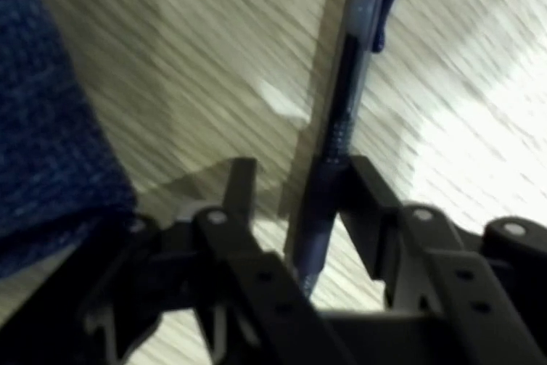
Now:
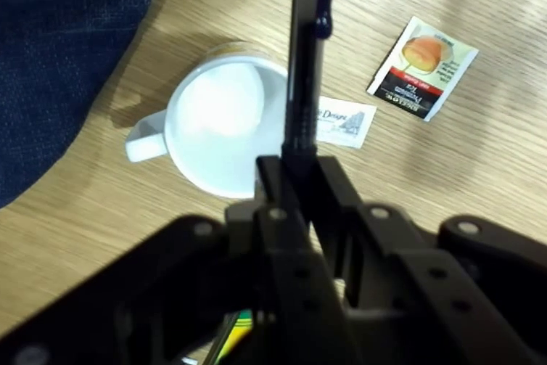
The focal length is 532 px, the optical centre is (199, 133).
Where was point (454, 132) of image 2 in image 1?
out of view
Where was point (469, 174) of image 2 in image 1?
out of view
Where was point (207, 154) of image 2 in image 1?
out of view
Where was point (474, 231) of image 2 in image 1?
on the gripper
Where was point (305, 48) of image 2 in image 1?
moved
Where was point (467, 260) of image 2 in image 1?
on the gripper
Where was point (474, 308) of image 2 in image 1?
on the gripper
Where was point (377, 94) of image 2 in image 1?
out of view
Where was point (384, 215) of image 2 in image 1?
on the gripper
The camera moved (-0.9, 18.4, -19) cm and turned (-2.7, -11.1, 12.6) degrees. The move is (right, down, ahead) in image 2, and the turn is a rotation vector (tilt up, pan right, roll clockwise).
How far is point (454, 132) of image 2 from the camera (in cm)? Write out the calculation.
Same point in image 1: out of view, so can't triangulate
Depth by eye ≈ 42.4 cm
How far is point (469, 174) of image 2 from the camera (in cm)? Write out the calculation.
Same point in image 1: out of view, so can't triangulate
Depth by eye ≈ 43.6 cm
